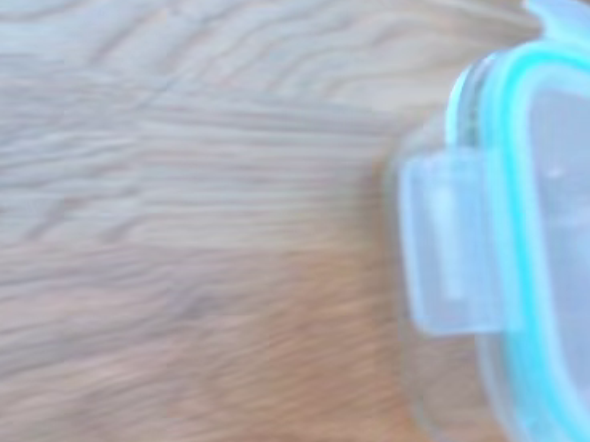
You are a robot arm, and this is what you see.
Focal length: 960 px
[request] What is the distance between the camera and the container at [457, 409]? Give it in centimeters. Leave out the unit.
[reply] 29.5
[request] The surface at [278, 136] nearer to the lens than the surface at [396, 4]? Answer yes or no.
[reply] Yes
[request] What depth does the camera see the surface at [162, 233] at? Give it in centimeters. Leave out the unit.
[reply] 26.5
[request] Tell me the distance from the camera to the surface at [188, 292]. Give it in centimeters. Leave out the unit.
[reply] 26.5
[request] How far does the surface at [183, 76] lie from the point of view of this shot? Give it in centimeters. Leave out the unit.
[reply] 28.5
[request] Tell me the distance from the viewpoint to the surface at [393, 429]. Give it in centimeters. Leave out the unit.
[reply] 29.9
